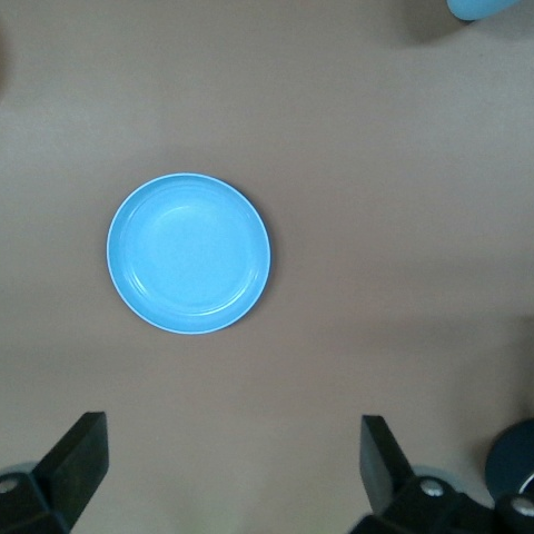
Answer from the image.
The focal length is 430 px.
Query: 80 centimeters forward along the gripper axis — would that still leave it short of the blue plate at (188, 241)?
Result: Nope
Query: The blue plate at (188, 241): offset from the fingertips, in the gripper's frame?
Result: Left 8.3 centimeters / up 4.9 centimeters / forward 38.5 centimeters
